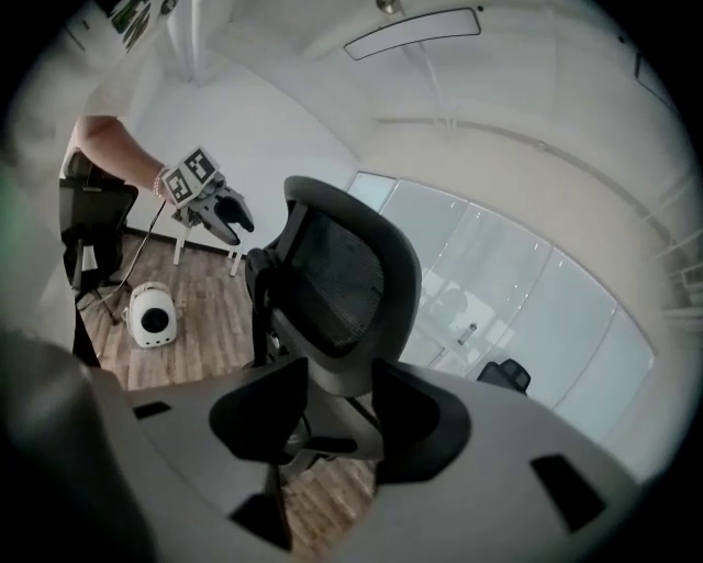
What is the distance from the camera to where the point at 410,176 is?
216.4 cm

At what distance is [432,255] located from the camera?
1877 millimetres

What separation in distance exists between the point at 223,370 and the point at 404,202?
2.751 m

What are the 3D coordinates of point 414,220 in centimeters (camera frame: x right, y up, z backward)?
(89.9, 81.3, -207.6)

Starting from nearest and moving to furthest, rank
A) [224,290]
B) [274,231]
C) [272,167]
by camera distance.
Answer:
[224,290] < [272,167] < [274,231]

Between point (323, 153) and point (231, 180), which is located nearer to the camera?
point (231, 180)

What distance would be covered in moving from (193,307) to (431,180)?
311.6 cm

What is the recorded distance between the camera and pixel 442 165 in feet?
6.115

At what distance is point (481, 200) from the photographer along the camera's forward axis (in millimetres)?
1544

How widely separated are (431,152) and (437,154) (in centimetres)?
12.3

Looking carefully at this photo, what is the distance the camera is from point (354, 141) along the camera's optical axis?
8.092ft

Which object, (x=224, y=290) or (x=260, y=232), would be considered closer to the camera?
(x=224, y=290)

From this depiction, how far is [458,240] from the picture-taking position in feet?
5.582

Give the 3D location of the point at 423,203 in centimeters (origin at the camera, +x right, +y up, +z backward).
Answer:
(102.4, 104.2, -202.2)

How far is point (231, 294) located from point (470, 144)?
11.906ft

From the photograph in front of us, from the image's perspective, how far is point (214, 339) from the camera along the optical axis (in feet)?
3.545

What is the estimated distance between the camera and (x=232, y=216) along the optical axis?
0.322 metres

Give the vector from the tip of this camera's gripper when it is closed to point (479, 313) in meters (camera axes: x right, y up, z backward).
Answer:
(1.390, -0.296, -1.356)

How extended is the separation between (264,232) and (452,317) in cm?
288.4

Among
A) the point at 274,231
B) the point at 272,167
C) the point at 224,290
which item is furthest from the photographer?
the point at 274,231

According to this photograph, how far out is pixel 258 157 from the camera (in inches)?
72.46

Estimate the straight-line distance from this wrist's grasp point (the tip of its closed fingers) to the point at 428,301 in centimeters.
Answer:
197.5

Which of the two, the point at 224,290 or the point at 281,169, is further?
the point at 281,169

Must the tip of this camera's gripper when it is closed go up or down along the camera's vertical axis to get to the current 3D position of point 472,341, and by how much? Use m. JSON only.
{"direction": "down", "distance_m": 0.587}

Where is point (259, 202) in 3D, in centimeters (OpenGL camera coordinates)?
(-131.9, 116.7, -218.6)

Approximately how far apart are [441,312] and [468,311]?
30.1 cm

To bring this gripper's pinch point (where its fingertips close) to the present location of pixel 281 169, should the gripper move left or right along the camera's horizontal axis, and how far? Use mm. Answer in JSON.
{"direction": "left", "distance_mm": 981}
